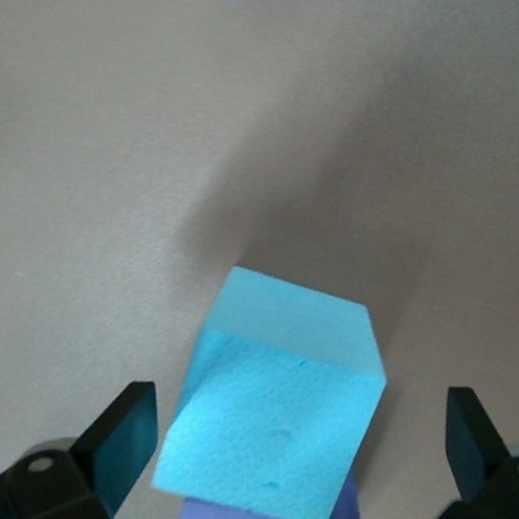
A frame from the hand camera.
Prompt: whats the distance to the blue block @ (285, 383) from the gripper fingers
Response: About 2.0 centimeters.

